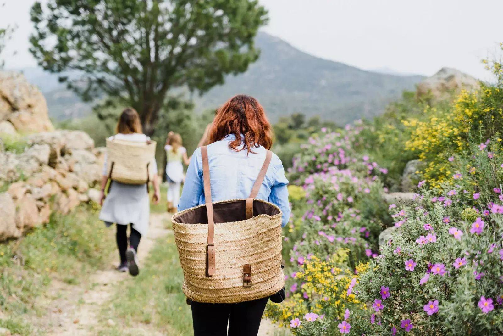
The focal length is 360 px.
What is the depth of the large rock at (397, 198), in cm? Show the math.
Edges: (382, 194), (414, 194)
Physical span ≈ 36.5 cm
Apparent span = 414 − 382 = 32 px
Depth = focal length × physical span / apparent span = 360 × 36.5 / 32 = 410.6 cm
